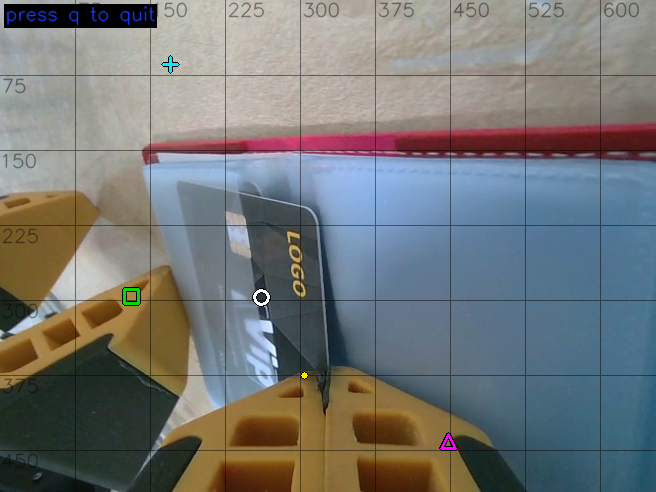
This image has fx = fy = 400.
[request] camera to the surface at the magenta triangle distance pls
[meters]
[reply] 0.062 m
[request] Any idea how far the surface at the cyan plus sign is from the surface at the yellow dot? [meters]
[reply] 0.094 m
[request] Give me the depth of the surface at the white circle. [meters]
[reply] 0.105 m
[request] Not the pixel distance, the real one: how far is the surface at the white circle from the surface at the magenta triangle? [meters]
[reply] 0.058 m
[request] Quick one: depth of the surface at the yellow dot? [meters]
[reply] 0.086 m
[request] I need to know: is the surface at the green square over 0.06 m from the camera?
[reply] Yep
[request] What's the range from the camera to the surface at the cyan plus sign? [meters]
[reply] 0.116 m
